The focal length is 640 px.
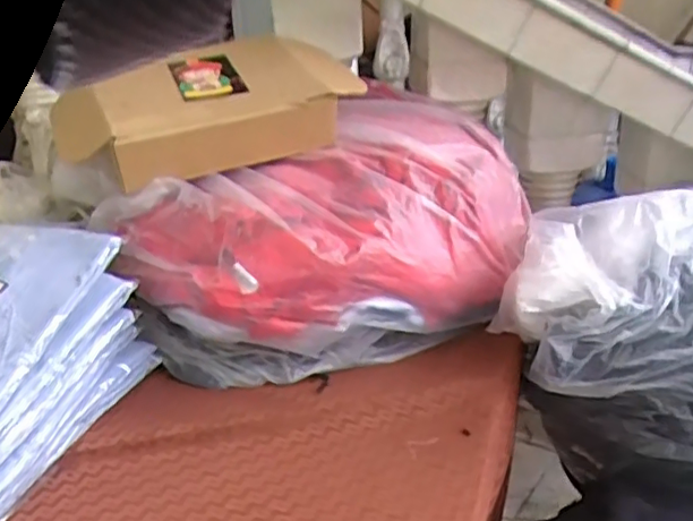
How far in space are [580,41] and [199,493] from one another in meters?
0.859

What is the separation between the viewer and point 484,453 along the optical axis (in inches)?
26.49

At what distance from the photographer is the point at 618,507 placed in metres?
0.611

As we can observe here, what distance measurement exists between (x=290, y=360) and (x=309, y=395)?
1.84 inches

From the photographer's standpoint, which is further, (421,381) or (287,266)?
(421,381)

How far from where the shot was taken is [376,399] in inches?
29.20

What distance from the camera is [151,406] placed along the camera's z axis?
0.739 meters

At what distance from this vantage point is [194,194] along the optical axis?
0.730 metres

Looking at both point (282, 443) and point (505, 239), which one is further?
point (505, 239)

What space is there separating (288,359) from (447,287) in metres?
0.209

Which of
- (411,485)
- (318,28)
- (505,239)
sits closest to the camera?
(411,485)

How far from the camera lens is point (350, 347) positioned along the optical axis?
757 mm

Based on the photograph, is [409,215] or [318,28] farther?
[318,28]

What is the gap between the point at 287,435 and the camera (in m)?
0.707

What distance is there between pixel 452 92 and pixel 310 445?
26.24 inches

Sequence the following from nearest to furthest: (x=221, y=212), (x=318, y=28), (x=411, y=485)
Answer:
1. (x=411, y=485)
2. (x=221, y=212)
3. (x=318, y=28)

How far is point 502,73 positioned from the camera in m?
1.035

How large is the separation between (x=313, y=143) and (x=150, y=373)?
0.350m

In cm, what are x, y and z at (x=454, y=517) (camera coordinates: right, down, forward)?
(10.1, 24.0, 60.1)

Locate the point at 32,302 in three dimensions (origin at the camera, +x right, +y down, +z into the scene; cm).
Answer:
(-31.8, 4.3, 64.9)

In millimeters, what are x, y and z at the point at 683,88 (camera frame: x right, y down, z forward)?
(537, -273, 1022)

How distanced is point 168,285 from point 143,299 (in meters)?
0.076

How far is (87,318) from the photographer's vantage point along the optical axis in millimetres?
670
